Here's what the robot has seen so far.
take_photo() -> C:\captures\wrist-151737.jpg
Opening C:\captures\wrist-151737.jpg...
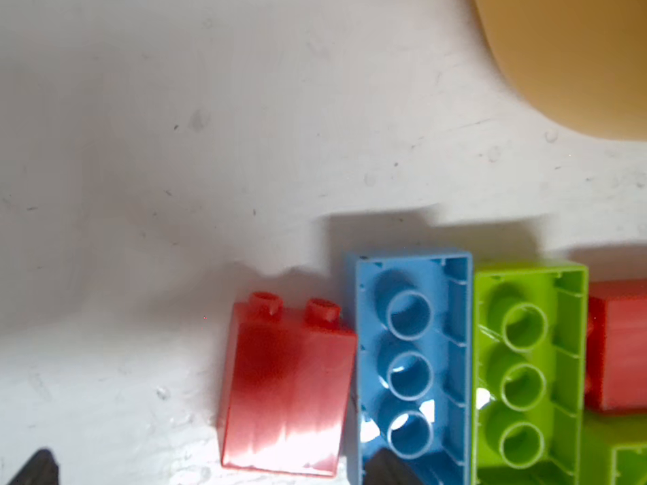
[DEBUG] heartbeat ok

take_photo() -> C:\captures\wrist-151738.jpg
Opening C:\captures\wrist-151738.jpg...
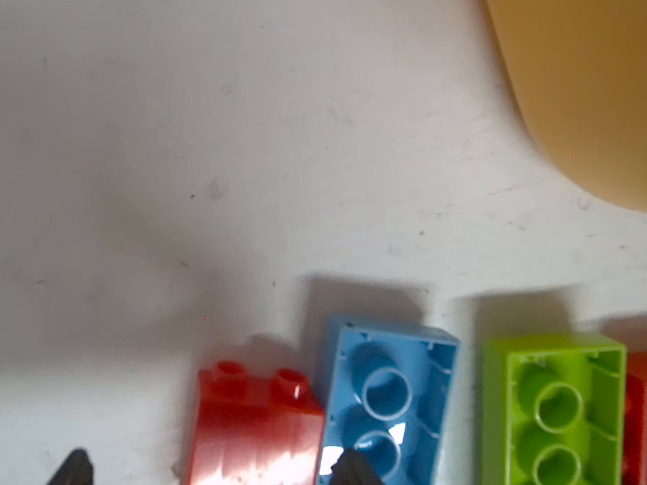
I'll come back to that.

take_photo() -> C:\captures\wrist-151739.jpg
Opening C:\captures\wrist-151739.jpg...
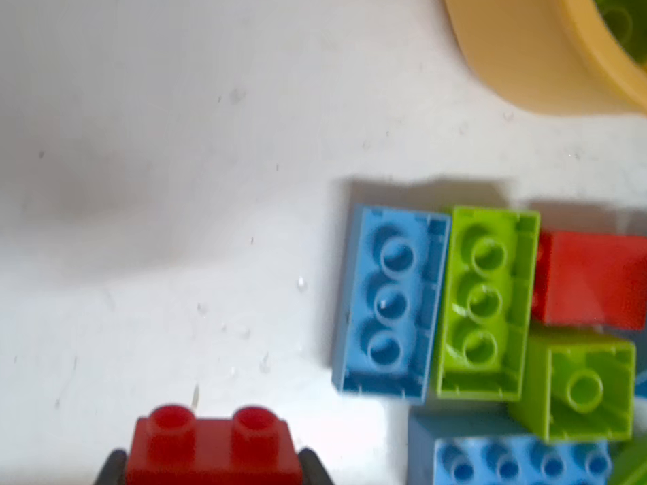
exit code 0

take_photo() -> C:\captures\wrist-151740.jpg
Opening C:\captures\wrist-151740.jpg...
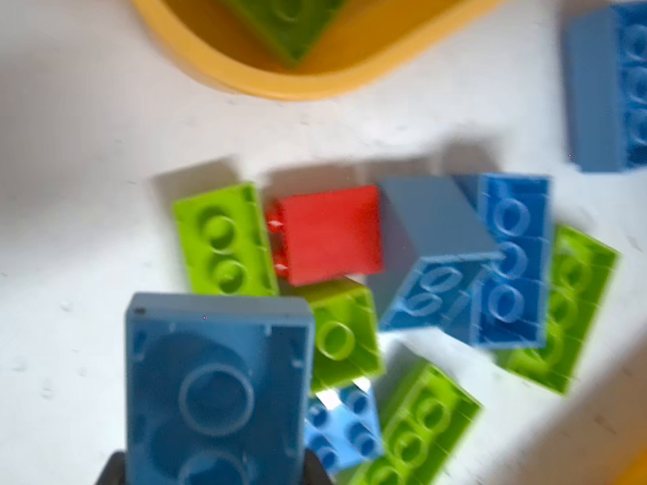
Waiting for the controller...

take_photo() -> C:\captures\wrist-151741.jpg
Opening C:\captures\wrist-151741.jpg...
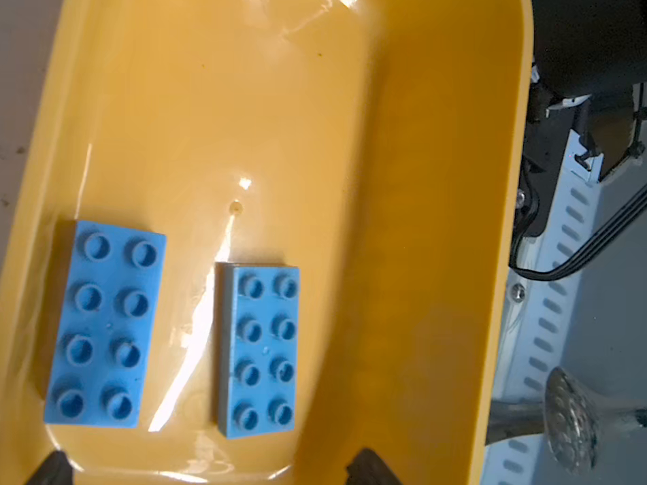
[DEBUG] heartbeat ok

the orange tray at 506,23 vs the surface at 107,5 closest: The surface at 107,5.
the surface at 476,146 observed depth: 20.0 cm.
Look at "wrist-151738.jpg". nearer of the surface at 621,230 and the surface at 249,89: The surface at 249,89.
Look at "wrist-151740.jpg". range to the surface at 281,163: 18.7 cm.
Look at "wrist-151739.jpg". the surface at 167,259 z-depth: 16.1 cm.
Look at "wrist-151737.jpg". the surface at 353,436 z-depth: 14.3 cm.
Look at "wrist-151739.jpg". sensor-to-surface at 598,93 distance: 14.0 cm.
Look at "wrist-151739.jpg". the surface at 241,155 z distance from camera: 16.4 cm.
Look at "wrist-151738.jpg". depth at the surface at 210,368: 12.5 cm.
